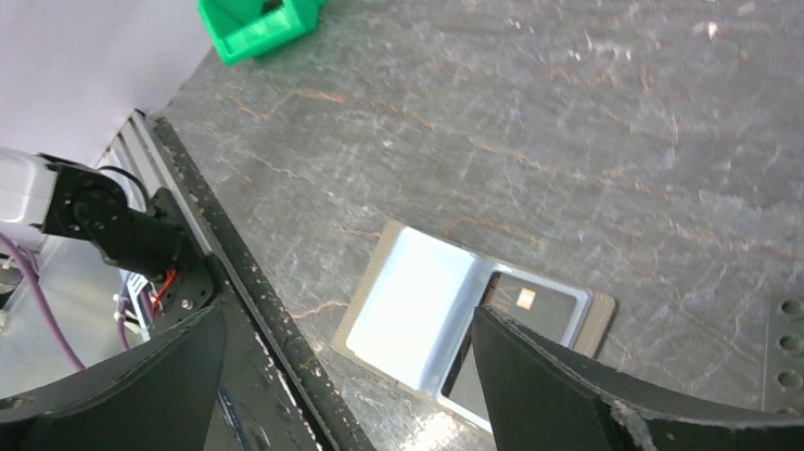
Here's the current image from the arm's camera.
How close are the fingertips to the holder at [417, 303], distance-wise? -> 170 millimeters
